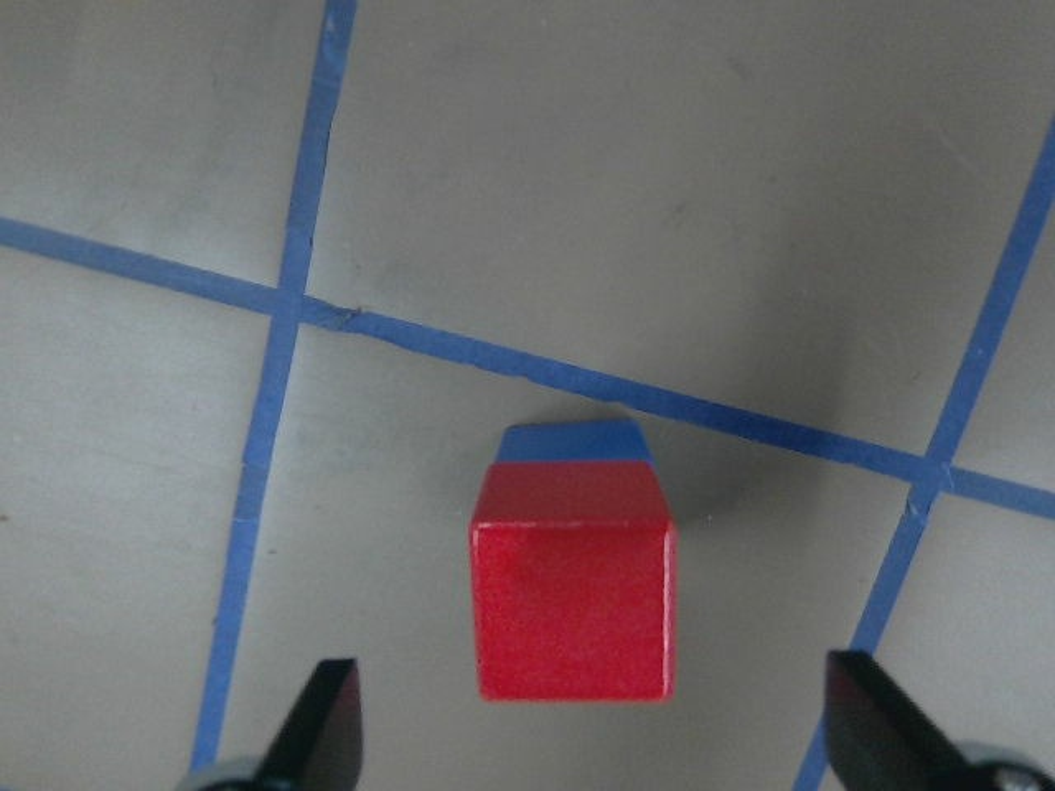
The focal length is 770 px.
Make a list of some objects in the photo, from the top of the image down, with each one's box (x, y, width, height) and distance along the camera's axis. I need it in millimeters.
1. blue block: [496, 419, 157, 44]; 250 mm
2. red block: [471, 461, 205, 239]; 185 mm

